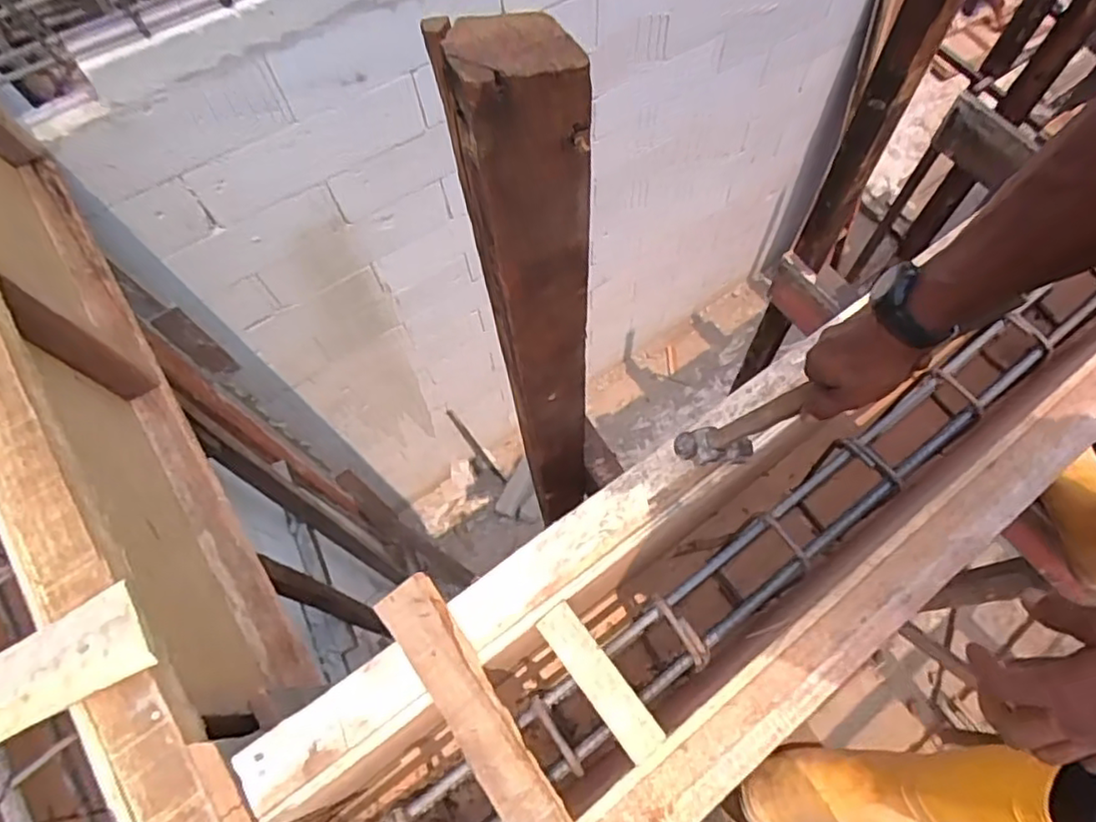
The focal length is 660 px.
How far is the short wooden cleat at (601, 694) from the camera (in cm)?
61.0
